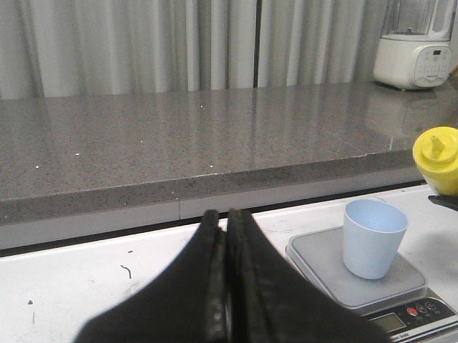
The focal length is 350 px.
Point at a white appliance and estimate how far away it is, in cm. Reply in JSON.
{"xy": [414, 53], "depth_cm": 114.9}
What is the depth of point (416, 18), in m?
1.231
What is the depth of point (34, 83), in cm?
107.7
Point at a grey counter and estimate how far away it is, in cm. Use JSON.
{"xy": [179, 143], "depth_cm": 73.8}
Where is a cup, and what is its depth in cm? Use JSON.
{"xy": [372, 239], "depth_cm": 42.1}
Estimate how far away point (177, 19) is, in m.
1.126
